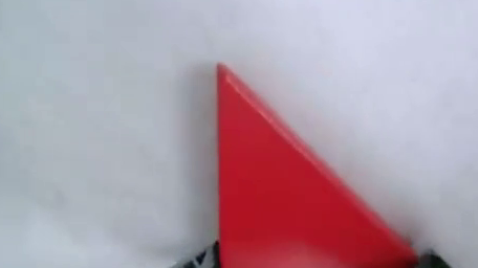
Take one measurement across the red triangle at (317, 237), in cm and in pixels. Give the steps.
Real size ≈ 4.2 cm
Edge pixels: (220, 240), (395, 235)
Apparent size = √((395 - 220)² + (240 - 235)²) = 175 px
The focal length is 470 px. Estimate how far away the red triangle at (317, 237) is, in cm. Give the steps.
Depth = focal length · real size / apparent size = 470 · 4.2 / 175 = 11.3 cm
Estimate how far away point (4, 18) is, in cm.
9.5
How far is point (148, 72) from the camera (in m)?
0.100
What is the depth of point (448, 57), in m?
0.100
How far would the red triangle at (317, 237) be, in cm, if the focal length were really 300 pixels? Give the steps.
Depth = focal length · real size / apparent size = 300 · 4.2 / 175 = 7.2 cm
